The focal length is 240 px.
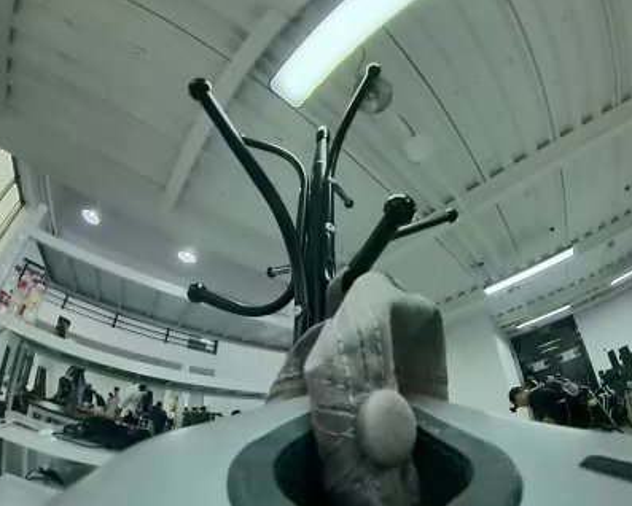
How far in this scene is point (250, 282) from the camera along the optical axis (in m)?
2.466

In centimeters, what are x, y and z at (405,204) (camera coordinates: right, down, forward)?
(5.3, -3.0, 13.7)

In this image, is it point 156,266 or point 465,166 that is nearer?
point 465,166

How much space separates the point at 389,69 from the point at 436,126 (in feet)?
1.646

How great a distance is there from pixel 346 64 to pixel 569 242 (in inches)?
132.13

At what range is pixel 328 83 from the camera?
126.5 cm

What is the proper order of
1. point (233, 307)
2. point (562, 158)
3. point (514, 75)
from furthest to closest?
point (562, 158) > point (514, 75) > point (233, 307)

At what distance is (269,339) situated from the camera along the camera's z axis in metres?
1.728

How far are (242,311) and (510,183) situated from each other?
208.8 cm

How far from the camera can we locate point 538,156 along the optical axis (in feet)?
4.376

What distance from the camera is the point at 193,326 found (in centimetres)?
155.8

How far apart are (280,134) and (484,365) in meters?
4.335

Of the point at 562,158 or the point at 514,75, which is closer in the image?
the point at 514,75

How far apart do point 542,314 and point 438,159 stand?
391.6cm

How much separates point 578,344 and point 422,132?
18.043 ft

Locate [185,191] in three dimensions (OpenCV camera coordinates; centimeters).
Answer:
(-107.8, -51.0, 190.9)

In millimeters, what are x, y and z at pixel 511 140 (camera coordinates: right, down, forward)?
(1410, -887, 1363)

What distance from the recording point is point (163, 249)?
86.15 inches

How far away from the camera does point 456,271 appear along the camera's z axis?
2.726 m

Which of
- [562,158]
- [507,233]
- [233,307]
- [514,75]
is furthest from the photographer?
[507,233]

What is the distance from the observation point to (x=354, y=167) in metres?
1.719

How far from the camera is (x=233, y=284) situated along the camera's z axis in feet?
7.733

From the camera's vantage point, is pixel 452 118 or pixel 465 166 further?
pixel 465 166
